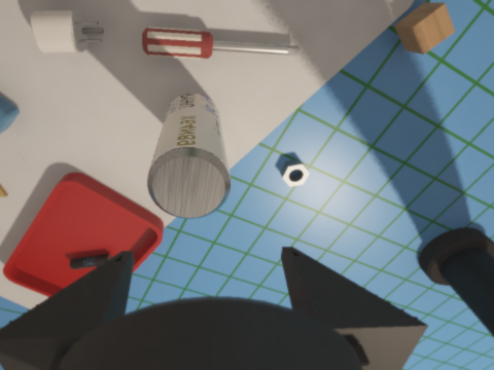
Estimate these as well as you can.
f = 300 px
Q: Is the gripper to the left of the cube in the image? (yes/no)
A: Yes.
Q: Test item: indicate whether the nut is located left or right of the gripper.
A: right
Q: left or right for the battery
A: left
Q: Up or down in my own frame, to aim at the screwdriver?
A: up
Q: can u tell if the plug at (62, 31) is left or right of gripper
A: left
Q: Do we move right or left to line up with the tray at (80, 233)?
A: left
